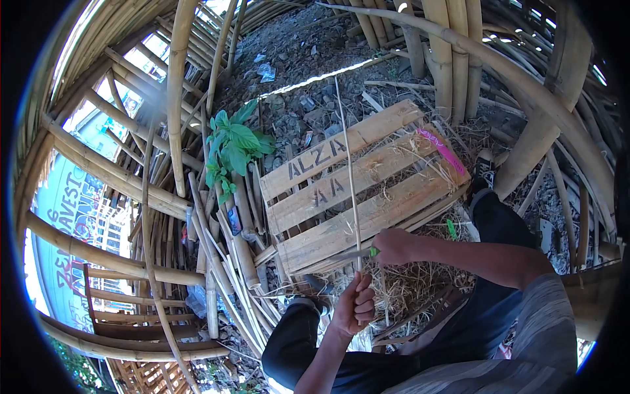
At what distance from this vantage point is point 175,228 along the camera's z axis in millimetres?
1344

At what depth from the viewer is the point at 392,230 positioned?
1.344 feet

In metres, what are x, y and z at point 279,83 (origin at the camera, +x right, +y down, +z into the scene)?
(-0.381, -0.975, 1.559)

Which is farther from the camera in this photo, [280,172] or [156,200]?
[156,200]

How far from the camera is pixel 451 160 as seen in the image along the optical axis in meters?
0.47

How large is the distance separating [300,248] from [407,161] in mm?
388

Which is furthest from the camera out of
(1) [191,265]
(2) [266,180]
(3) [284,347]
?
(1) [191,265]

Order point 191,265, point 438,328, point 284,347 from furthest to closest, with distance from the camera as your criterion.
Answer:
1. point 191,265
2. point 438,328
3. point 284,347

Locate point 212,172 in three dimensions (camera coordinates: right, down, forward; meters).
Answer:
(-0.677, -0.130, 1.111)

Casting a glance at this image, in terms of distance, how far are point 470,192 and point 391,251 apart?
513 mm

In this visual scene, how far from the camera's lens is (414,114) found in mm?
564

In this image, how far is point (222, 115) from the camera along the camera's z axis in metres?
1.04

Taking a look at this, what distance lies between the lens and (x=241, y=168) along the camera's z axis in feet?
3.56

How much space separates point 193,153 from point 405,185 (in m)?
1.84

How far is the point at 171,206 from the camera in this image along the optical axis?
1122 mm

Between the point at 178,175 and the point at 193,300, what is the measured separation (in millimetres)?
922

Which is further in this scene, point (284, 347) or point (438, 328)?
point (438, 328)

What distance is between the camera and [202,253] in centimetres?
104.0

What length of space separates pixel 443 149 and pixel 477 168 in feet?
0.97

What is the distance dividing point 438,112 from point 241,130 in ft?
3.36

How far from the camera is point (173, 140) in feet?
2.39

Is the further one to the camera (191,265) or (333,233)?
(191,265)

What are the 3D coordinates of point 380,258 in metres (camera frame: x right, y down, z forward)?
(0.115, 0.129, 0.374)
